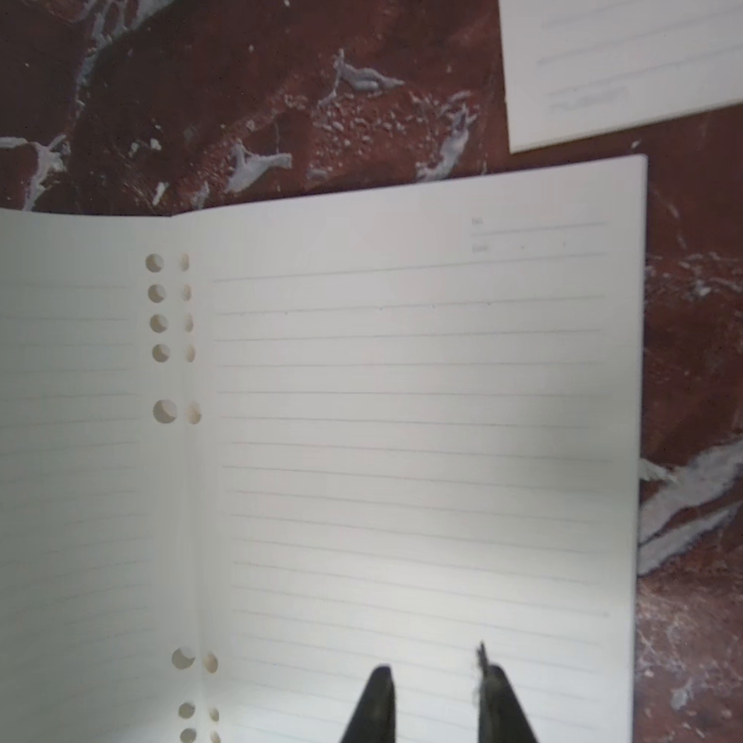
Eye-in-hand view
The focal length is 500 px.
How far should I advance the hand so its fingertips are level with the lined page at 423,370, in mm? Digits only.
78

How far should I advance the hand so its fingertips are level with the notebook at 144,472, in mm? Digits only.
87

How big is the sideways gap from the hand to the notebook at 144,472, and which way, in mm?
left: 104

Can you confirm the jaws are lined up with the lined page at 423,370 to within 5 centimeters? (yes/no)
Yes.

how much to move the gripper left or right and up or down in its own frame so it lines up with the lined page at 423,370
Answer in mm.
left: 4, up: 29

